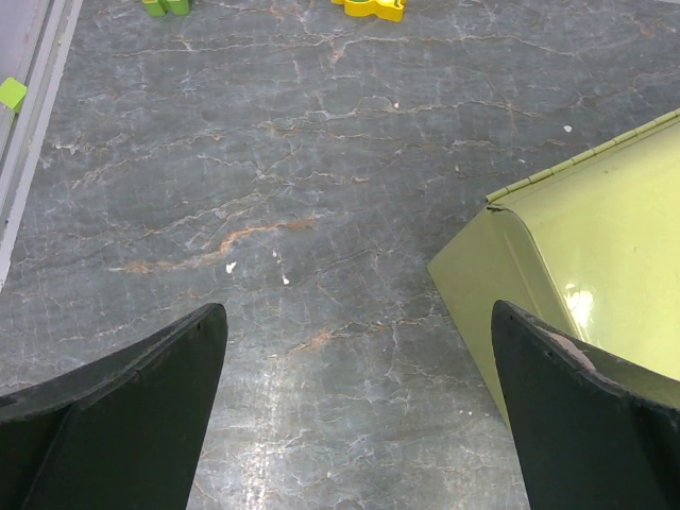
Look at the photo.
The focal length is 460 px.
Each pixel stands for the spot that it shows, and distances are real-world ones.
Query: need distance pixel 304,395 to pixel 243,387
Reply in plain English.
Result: Taking depth into account, pixel 304,395 and pixel 243,387 are 4.9 cm apart.
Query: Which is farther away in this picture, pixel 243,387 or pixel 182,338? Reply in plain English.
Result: In this photo, of pixel 243,387 and pixel 182,338, the more distant one is pixel 243,387.
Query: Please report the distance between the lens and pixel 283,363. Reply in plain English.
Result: In this image, the depth of pixel 283,363 is roughly 37.4 cm.
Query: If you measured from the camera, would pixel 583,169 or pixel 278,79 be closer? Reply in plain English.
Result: Between pixel 583,169 and pixel 278,79, the one that comes first in depth is pixel 583,169.
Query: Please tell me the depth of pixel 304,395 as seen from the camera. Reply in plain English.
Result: Pixel 304,395 has a depth from the camera of 36.9 cm.
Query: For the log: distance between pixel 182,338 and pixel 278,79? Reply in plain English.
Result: The distance from pixel 182,338 to pixel 278,79 is 35.7 cm.
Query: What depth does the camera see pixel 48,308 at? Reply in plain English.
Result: Judging by eye, pixel 48,308 is 38.6 cm from the camera.
